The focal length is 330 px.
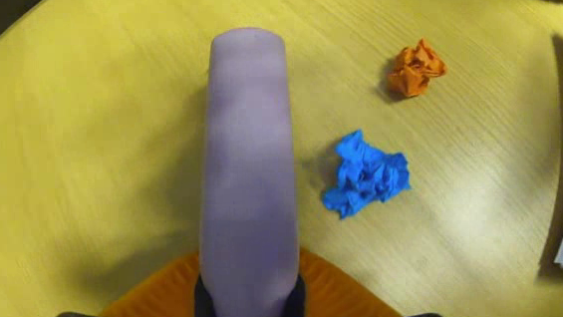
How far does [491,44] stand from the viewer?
0.186m

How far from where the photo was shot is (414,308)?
0.493ft

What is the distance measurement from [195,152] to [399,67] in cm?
13.8

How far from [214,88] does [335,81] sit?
92mm

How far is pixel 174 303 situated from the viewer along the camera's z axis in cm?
9.3

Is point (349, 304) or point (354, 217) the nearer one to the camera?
point (349, 304)

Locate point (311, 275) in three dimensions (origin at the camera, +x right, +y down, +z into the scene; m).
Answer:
(0.012, 0.052, 0.117)

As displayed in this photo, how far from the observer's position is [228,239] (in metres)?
0.107

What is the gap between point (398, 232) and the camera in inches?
6.41

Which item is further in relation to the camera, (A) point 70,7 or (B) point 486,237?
(A) point 70,7

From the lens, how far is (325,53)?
19.6 cm

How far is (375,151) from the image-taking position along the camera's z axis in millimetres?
156

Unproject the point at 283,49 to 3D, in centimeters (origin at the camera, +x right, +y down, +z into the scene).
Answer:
(0.2, -5.7, 13.9)

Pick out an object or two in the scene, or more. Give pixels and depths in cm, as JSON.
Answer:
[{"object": "counter", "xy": [87, 121], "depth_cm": 19.9}, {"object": "broom", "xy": [248, 140], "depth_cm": 11.6}]

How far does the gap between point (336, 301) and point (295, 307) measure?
1.4cm

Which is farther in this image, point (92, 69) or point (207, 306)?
point (92, 69)

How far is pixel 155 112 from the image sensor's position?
0.640ft

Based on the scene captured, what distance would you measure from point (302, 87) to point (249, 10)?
85 millimetres
